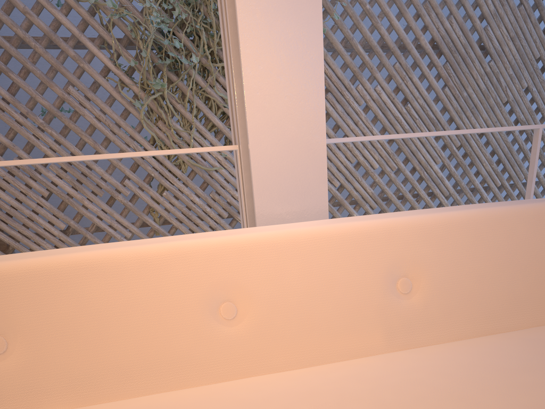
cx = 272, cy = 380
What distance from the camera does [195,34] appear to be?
6.51 feet

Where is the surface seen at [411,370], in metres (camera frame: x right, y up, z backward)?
(0.14, 0.01, -0.45)

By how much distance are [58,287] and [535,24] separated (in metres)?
3.43

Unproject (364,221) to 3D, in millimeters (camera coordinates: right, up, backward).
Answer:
(113, 194, -534)

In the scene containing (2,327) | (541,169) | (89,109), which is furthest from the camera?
(541,169)

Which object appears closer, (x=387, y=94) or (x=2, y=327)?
(x=2, y=327)

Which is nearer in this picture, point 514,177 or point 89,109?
point 89,109

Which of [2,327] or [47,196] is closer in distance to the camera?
[2,327]

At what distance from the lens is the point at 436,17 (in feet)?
7.77

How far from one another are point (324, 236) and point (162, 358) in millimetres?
234

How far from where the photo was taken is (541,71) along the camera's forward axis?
278 centimetres

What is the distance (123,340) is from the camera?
472mm

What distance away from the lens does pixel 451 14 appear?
241 centimetres

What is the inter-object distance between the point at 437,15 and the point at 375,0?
15.4 inches

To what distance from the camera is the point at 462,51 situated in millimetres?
2487

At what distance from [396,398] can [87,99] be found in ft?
7.47

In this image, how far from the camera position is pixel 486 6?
2.45m

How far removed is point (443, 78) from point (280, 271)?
2746mm

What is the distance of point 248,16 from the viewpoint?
28.5 inches

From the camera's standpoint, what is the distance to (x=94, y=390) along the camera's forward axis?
1.53 ft

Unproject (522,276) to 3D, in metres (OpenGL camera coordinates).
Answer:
(0.33, 0.14, -0.57)

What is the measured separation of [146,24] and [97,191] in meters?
0.75

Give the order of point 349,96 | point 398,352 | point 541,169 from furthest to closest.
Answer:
point 541,169 → point 349,96 → point 398,352
